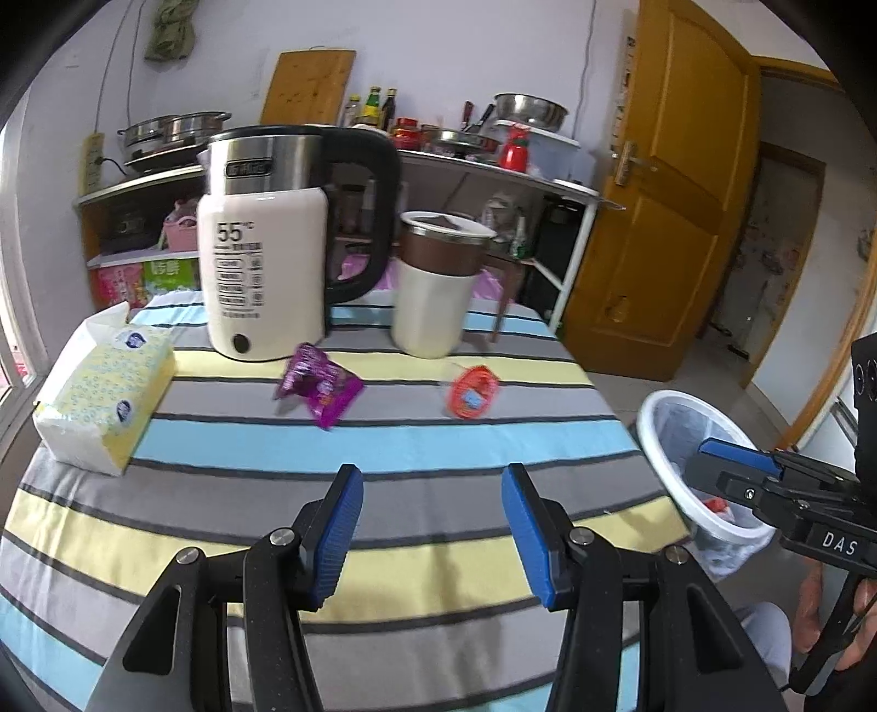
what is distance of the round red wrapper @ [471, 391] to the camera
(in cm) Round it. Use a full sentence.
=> The estimated depth of the round red wrapper @ [471, 391] from the camera is 27 cm.
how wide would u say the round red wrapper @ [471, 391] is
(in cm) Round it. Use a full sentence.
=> The span of the round red wrapper @ [471, 391] from edge to edge is 5 cm.
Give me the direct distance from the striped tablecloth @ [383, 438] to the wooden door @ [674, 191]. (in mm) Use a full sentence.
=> The vector from the striped tablecloth @ [383, 438] to the wooden door @ [674, 191] has a length of 1390 mm.
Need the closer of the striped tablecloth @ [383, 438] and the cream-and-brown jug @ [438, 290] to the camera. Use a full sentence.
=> Between the striped tablecloth @ [383, 438] and the cream-and-brown jug @ [438, 290], the one that comes first in depth is the striped tablecloth.
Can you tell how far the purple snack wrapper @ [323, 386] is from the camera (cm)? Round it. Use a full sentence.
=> The purple snack wrapper @ [323, 386] is at a depth of 25 cm.
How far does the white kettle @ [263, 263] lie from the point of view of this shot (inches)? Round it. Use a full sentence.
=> The white kettle @ [263, 263] is at a depth of 10 in.
